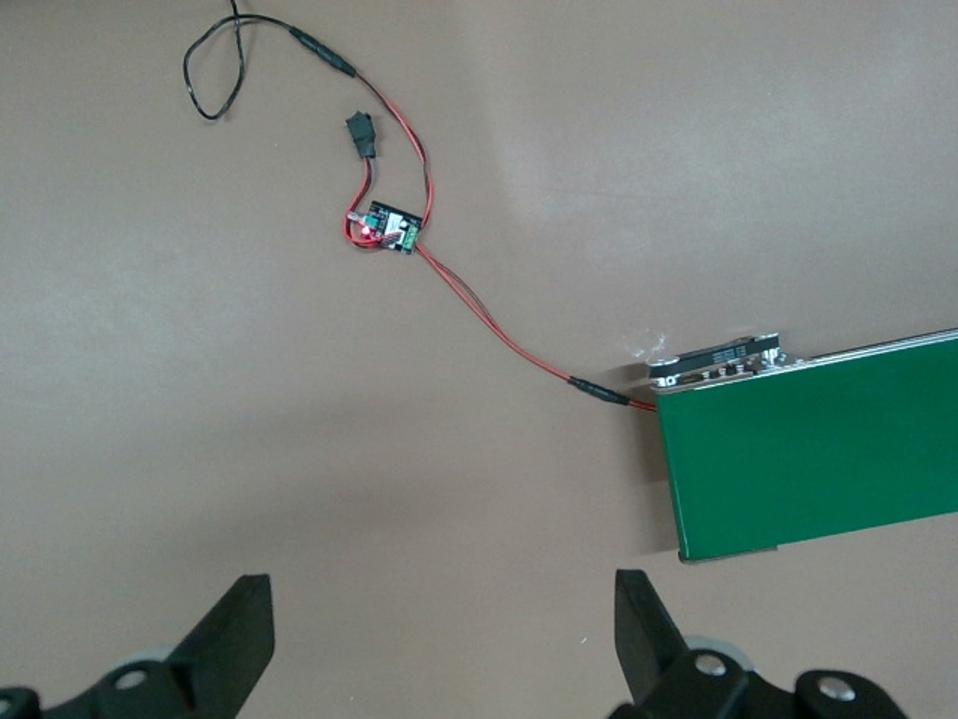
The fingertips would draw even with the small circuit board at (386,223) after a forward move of 0.38 m.
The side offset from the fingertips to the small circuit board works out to 0.08 m to the left.
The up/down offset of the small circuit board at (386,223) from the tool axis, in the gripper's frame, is 0.16 m up.
